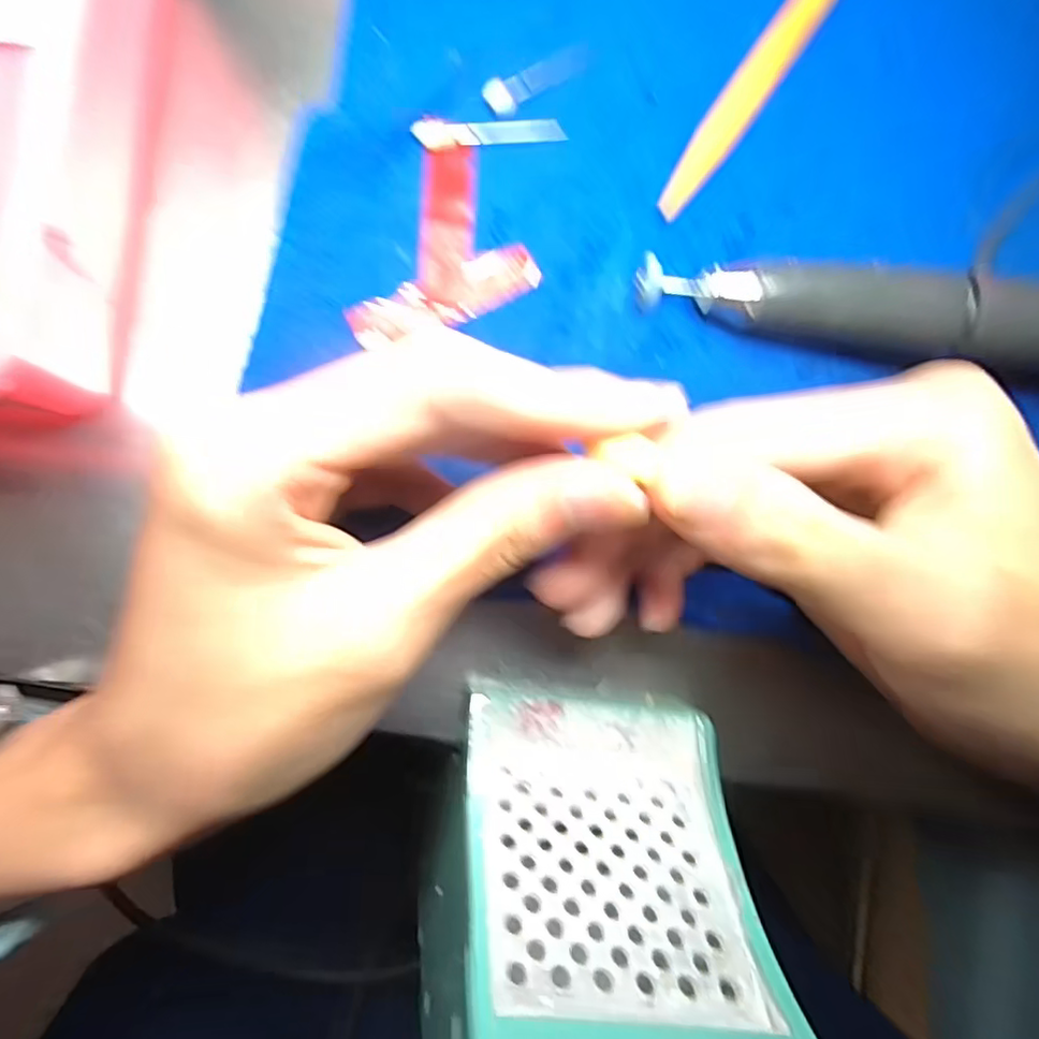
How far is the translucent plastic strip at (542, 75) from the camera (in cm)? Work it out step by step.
Edges: (483, 99), (590, 54)
Actual size ≈ 3.7 cm
Size in the image = √((590 - 483)² + (99 - 54)²) = 116 px
Focal length ≈ 620 px
Distance from the camera = focal length · actual size / size in the image = 620 · 3.7 / 116 = 19.8 cm
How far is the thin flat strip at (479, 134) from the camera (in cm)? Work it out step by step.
Edges: (412, 134), (566, 135)
Actual size ≈ 4.8 cm
Size in the image = √((566 - 412)² + (135 - 134)²) = 154 px
Distance from the camera = focal length · actual size / size in the image = 620 · 4.8 / 154 = 19.3 cm
